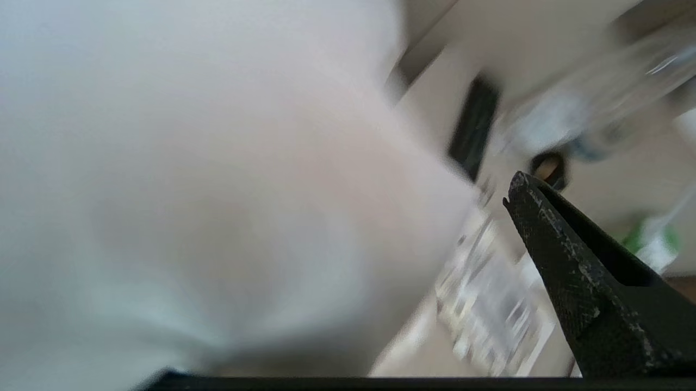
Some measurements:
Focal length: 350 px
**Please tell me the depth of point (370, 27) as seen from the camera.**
Point (370, 27) lies at roughly 0.319 meters from the camera.

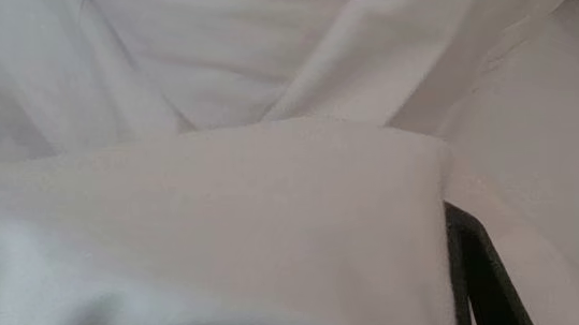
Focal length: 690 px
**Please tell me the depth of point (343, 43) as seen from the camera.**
Point (343, 43) lies at roughly 0.266 meters from the camera.

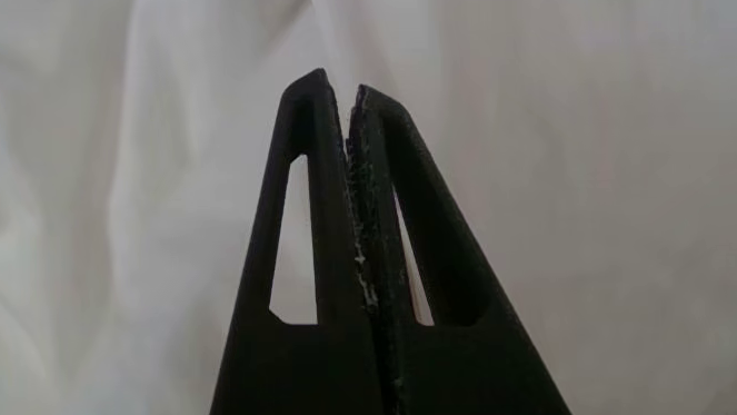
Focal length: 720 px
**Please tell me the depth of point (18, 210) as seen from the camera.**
Point (18, 210) lies at roughly 0.220 meters from the camera.

